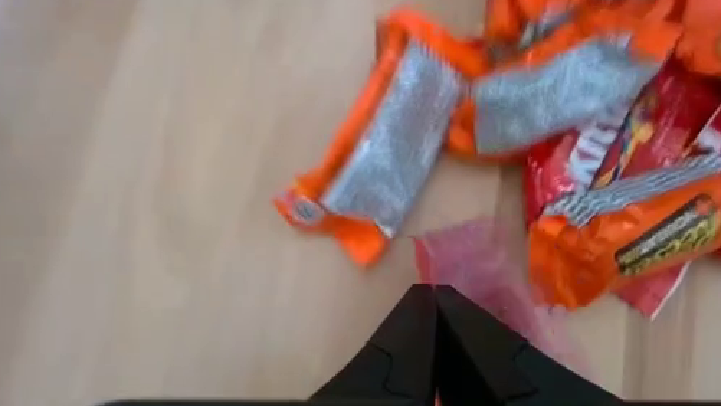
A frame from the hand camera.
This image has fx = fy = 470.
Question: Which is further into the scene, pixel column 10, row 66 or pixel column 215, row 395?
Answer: Pixel column 10, row 66.

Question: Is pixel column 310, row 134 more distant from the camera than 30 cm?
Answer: No.

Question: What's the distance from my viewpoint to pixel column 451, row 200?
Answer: ~15.8 cm.

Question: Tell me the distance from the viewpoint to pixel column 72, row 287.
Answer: ~15.7 cm.

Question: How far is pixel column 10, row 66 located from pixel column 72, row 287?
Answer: ~8.6 cm.

